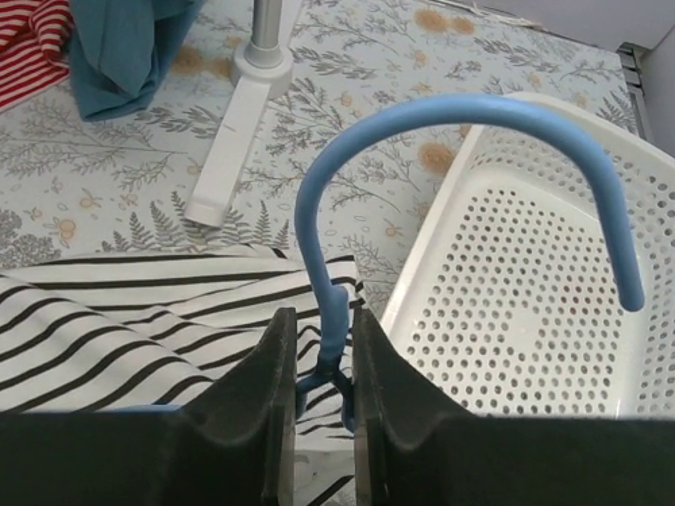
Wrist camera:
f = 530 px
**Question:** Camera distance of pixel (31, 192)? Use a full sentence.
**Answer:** In camera coordinates, pixel (31, 192) has a depth of 16.1 inches.

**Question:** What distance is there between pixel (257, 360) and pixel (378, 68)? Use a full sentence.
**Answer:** Pixel (378, 68) lies at a distance from pixel (257, 360) of about 20.0 inches.

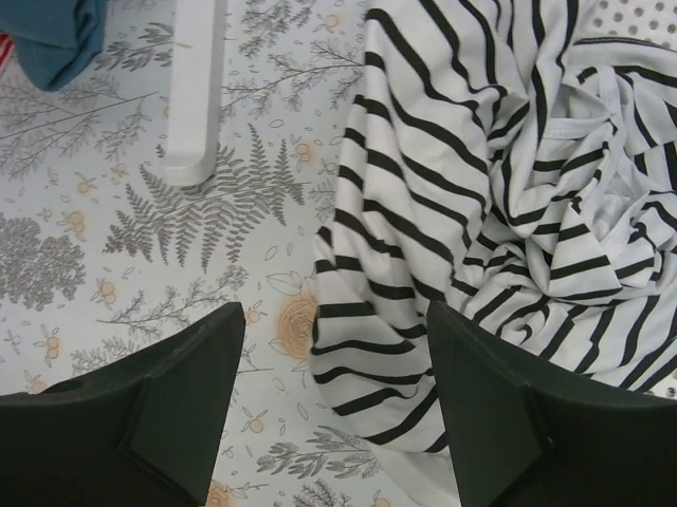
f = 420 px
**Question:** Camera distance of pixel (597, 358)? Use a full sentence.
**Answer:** In camera coordinates, pixel (597, 358) has a depth of 8.7 inches.

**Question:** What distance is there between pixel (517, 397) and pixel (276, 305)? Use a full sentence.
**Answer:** Pixel (276, 305) lies at a distance from pixel (517, 397) of about 9.0 inches.

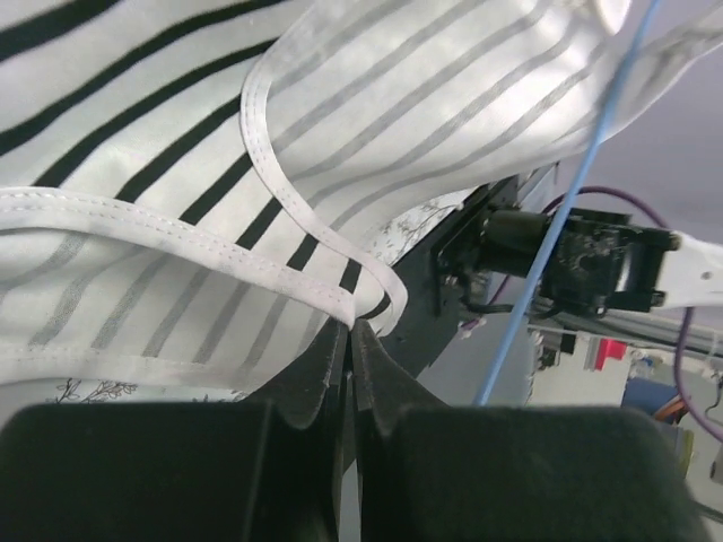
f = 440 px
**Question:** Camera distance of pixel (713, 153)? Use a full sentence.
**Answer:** In camera coordinates, pixel (713, 153) has a depth of 20.8 inches.

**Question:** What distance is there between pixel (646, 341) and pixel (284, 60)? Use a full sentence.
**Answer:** Pixel (284, 60) lies at a distance from pixel (646, 341) of about 27.0 inches.

